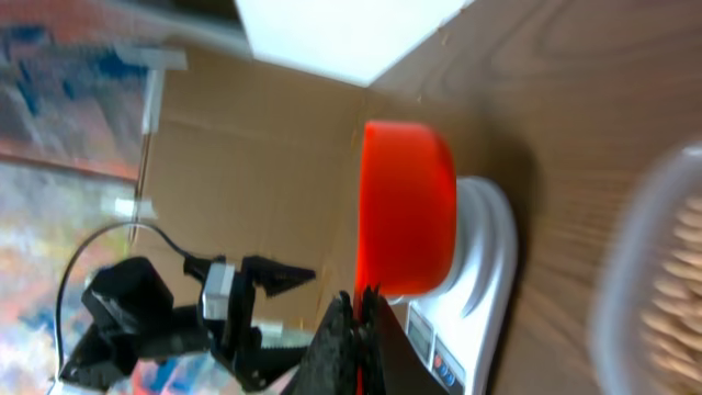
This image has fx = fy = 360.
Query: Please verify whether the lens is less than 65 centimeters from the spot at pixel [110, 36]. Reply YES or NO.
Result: NO
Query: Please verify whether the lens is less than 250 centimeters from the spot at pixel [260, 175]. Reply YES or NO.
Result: YES
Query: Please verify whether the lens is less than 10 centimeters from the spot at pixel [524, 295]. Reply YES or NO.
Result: NO
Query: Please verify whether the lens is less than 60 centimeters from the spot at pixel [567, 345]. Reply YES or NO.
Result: YES
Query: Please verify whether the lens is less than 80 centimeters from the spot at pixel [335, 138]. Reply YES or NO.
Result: NO
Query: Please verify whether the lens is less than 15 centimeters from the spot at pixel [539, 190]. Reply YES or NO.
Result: NO
